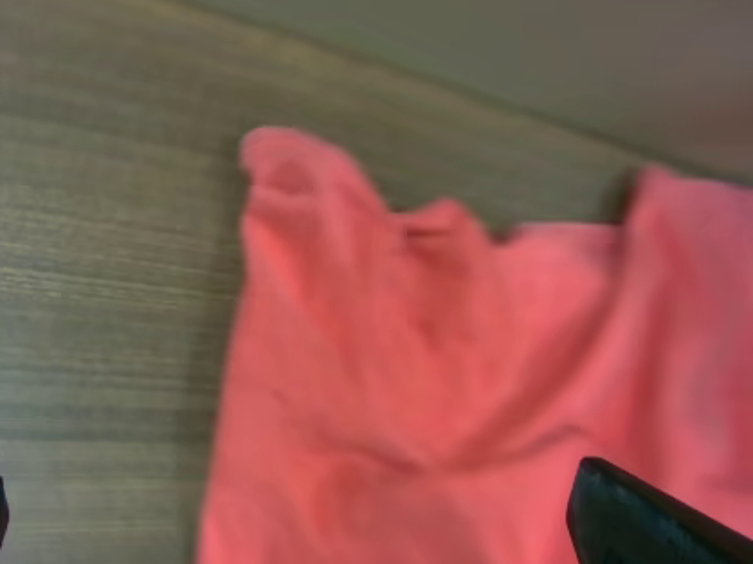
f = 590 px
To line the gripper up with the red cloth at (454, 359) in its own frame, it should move 3.2 in right and 3.5 in down.
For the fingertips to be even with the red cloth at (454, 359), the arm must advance 6.7 in.
